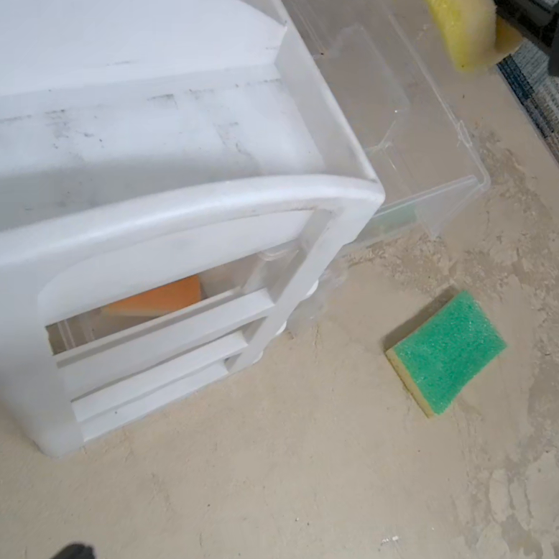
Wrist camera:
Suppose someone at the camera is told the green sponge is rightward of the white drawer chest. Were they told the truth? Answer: yes
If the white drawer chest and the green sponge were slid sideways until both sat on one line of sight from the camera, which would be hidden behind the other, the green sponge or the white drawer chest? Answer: the green sponge
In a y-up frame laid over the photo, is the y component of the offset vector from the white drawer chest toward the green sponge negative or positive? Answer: negative
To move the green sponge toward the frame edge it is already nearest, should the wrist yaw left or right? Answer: left
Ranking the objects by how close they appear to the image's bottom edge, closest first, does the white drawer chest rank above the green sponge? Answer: no
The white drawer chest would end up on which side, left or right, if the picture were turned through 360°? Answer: left
